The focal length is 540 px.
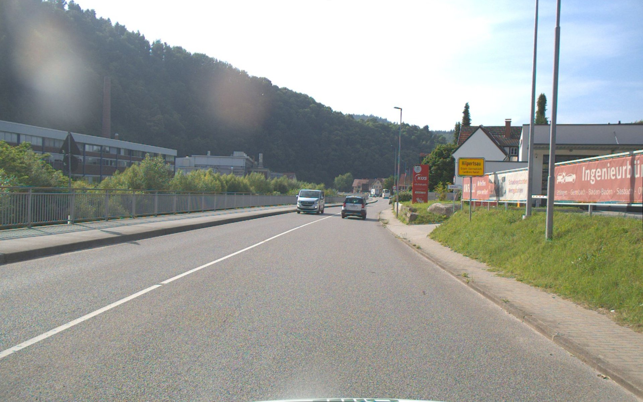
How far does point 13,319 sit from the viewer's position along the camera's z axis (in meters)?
6.00

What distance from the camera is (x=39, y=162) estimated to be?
53693mm

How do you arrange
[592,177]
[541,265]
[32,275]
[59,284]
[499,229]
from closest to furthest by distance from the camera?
[59,284] < [32,275] < [541,265] < [592,177] < [499,229]

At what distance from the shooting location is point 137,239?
1568cm

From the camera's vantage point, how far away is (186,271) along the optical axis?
9.91m

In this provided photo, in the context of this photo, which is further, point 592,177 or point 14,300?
point 592,177

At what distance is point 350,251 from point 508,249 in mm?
4172

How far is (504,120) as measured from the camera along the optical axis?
240 ft

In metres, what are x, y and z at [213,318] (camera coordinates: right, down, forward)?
(-1.34, 1.35, 6.37)

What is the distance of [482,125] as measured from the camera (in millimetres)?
75190

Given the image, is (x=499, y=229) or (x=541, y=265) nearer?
(x=541, y=265)

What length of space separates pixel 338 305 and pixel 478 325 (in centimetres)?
186

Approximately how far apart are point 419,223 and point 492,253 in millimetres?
16341

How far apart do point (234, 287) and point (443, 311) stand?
3.25 m

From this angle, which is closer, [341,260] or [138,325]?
[138,325]

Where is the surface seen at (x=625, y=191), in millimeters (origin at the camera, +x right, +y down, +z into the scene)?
(5875, -121, 10620)

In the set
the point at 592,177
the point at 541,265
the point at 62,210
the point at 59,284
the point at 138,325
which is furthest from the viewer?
the point at 62,210

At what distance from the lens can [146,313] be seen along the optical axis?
21.4 ft

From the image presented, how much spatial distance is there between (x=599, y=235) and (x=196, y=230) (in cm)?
1392

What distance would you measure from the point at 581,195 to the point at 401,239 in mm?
8589

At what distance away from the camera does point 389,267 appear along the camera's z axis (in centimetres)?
1167

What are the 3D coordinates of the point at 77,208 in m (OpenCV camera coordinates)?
(-8.88, 0.38, 19.27)

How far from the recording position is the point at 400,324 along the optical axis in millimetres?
6371
